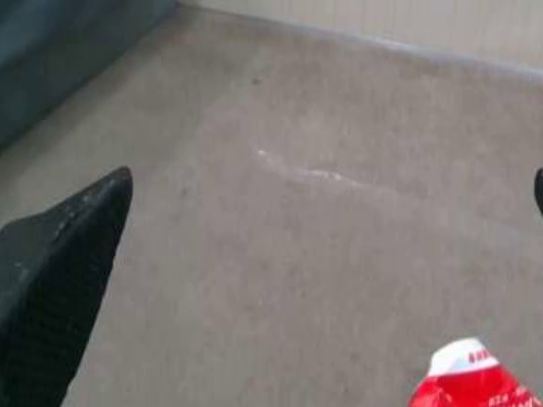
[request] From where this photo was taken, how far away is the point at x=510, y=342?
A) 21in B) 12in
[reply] A)
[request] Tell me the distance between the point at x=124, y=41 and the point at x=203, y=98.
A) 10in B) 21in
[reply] A)
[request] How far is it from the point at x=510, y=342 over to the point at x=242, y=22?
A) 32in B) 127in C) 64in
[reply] A)
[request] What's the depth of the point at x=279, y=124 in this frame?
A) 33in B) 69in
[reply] A)
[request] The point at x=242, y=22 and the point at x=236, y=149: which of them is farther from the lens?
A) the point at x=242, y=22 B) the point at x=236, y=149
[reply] A)
